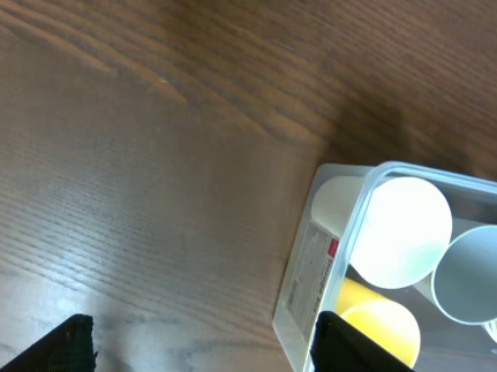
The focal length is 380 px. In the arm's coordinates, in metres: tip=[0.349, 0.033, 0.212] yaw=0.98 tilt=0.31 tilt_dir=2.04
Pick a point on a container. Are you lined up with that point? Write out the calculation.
Container: at (308, 275)
Spot straight below the gripper: (152, 191)
Error right in the picture ≈ 0.119 m
Error up in the picture ≈ -0.062 m
Picture right, in the arm's axes = (cos(yaw), sin(yaw)) = (cos(0.98), sin(0.98)) = (0.557, 0.830)
Picture up, in the arm's axes = (-sin(yaw), cos(yaw)) = (-0.830, 0.557)
Move = error right × picture right + error up × picture up = 0.119 × (0.557, 0.830) + (-0.062) × (-0.830, 0.557) = (0.118, 0.064) m
New position = tip + move = (0.349, 0.033) + (0.118, 0.064) = (0.467, 0.097) m
Length of the move = √(0.118² + 0.064²) = 0.134 m
Lined up (within 0.02 m)? 0.134 ≥ 0.02, so no
